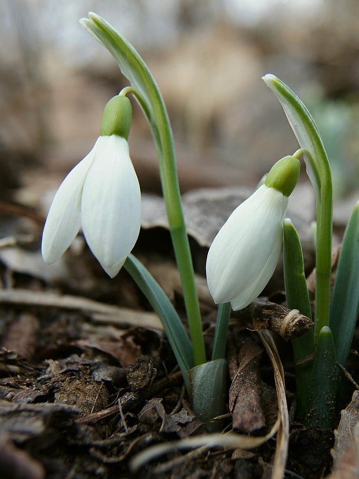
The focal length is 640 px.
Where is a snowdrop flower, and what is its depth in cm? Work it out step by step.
Location: (99, 198)
Endpoints: (92, 252), (125, 97)
Size in pixels = √((125 − 92)² + (252 − 97)²) = 158 px
Actual size ≈ 2.3 cm
Depth = focal length × actual size ÷ size in pixels = 640 × 2.3 ÷ 158 = 9.3 cm
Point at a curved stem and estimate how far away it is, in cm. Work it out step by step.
Location: (322, 240)
Endpoints: (317, 341), (322, 155)
Size in pixels = √((322 − 317)² + (341 − 155)²) = 186 px
Actual size ≈ 2.9 cm
Depth = focal length × actual size ÷ size in pixels = 640 × 2.9 ÷ 186 = 10.0 cm
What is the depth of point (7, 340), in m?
0.129
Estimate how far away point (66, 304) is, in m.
0.141
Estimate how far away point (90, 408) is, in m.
0.099
